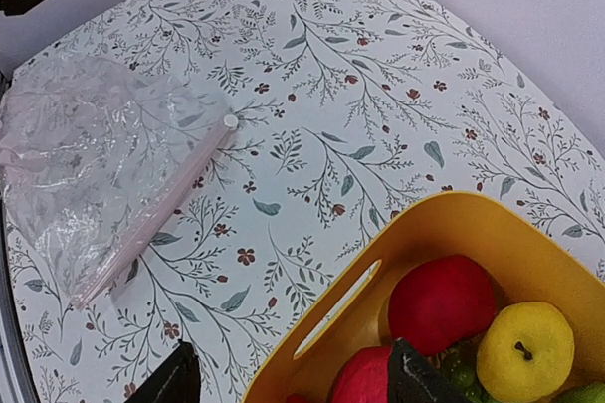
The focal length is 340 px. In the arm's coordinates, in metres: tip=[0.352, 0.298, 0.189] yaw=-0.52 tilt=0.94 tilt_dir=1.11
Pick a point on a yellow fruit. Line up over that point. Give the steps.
Yellow fruit: at (526, 349)
Where the gripper would land: (309, 353)
Error right in the picture ≈ 0.143 m
Error up in the picture ≈ -0.017 m
Picture right, in the arm's axes = (cos(yaw), sin(yaw)) = (cos(-0.52), sin(-0.52)) = (0.868, -0.497)
Picture up, in the arm's axes = (-sin(yaw), cos(yaw)) = (0.497, 0.868)
Move = error right * picture right + error up * picture up = 0.143 * (0.868, -0.497) + (-0.017) * (0.497, 0.868) = (0.116, -0.086) m
New position = tip + move = (0.352, 0.298) + (0.116, -0.086) = (0.468, 0.212) m
Length of the move = sqrt(0.116^2 + (-0.086)^2) = 0.144 m
Already lined up (within 0.02 m)? 0.144 >= 0.02, so no
